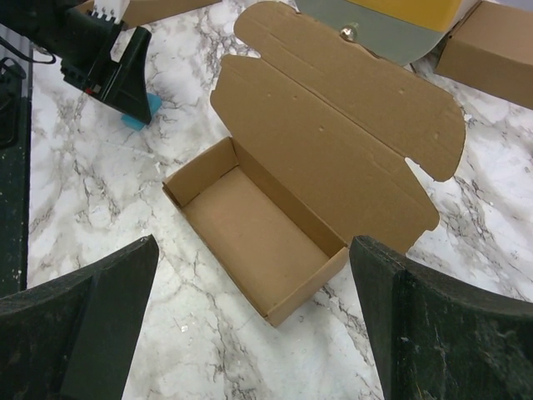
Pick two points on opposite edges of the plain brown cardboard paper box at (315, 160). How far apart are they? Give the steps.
Physical size ~ 23.8 cm
Opposite edges: (243, 292), (372, 57)
Apparent size = sqrt((372 - 243)**2 + (292 - 57)**2) = 268 px
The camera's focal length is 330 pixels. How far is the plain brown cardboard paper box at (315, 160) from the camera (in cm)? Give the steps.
Distance = focal length * physical size / apparent size = 330 * 23.8 / 268 = 29.3 cm
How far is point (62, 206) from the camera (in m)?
0.42
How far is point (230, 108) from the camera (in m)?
0.35
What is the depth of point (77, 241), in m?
0.39
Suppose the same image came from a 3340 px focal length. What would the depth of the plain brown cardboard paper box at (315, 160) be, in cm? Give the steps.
Distance = focal length * physical size / apparent size = 3340 * 23.8 / 268 = 296.6 cm
